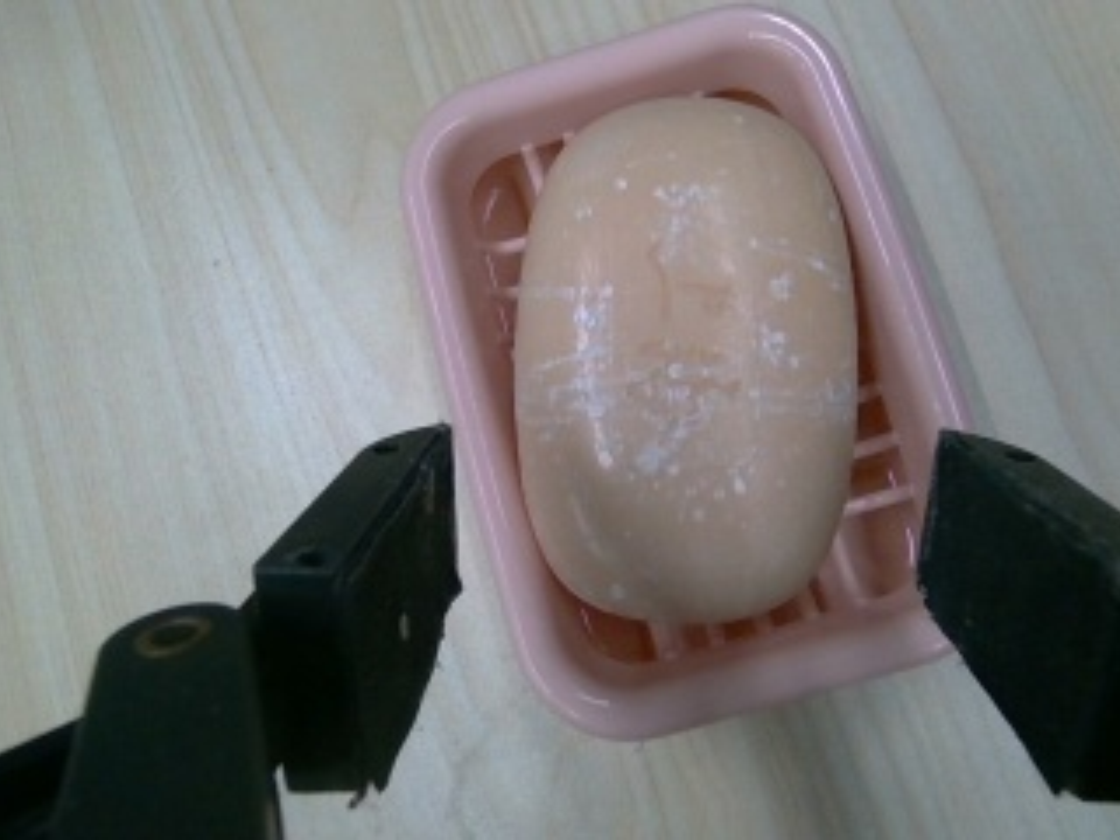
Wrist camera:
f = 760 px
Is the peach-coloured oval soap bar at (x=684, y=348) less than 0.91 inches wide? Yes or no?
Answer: no
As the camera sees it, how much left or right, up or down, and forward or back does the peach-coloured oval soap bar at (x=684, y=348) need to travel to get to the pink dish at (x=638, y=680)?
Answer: left by 0.3 inches; down by 2.1 inches; forward by 0.2 inches
